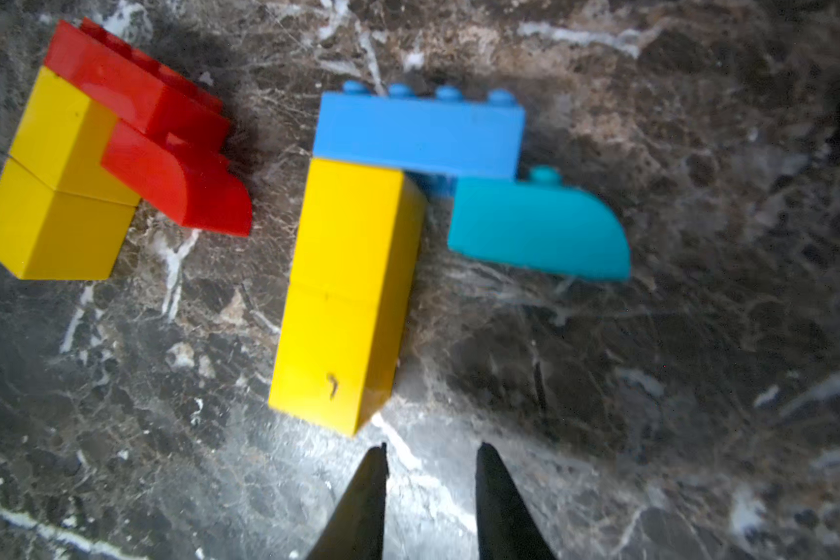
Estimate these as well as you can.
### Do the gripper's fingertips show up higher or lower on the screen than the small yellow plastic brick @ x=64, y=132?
The gripper's fingertips are lower in the photo.

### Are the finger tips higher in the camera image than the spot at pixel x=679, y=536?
Yes.

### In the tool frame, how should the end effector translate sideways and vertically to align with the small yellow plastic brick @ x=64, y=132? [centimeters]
Move 14.6cm to the left and 7.6cm up.

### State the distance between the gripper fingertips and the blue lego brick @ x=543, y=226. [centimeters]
Around 7.0cm, I'd say.

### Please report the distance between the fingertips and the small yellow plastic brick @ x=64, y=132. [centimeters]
18.2cm away.

